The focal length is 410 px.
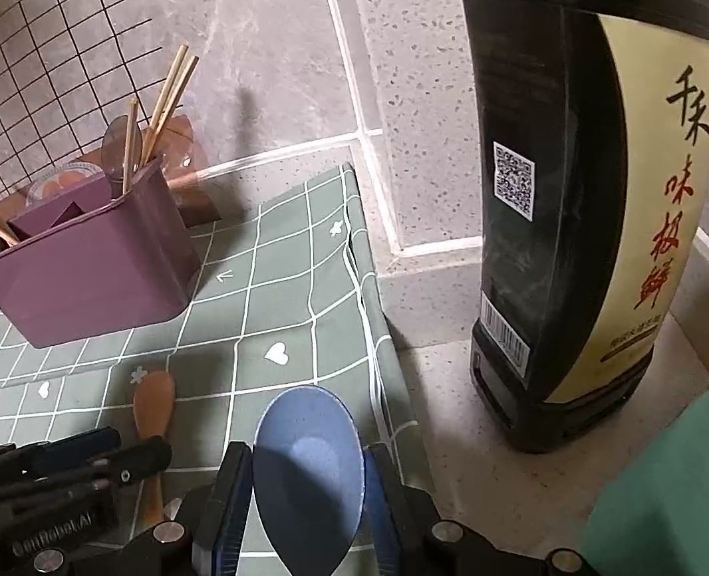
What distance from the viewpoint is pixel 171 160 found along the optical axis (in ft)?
1.161

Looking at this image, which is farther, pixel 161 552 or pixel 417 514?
pixel 417 514

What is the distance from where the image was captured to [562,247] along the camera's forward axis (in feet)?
0.341

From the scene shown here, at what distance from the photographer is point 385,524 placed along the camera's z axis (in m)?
0.081

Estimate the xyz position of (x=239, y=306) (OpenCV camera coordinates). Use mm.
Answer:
(-81, 12, 281)

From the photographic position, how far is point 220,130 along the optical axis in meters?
0.345

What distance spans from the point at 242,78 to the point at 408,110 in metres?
0.222

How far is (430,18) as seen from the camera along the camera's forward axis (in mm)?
136

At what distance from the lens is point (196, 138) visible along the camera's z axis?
1.138 ft

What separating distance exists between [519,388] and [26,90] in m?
0.471

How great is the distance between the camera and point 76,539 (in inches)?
3.71

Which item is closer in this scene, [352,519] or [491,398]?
[352,519]

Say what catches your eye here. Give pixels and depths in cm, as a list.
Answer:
- tall dark sauce bottle [588,196]: 9.0 cm
- blue spoon [309,495]: 10.7 cm
- purple holder [89,269]: 24.6 cm

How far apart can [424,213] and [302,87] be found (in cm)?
20.9

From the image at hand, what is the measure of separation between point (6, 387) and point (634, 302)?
1.427ft

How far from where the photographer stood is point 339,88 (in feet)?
1.093

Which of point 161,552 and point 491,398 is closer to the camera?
point 161,552

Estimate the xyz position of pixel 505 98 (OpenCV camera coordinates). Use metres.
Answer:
(0.042, -0.053, 0.099)
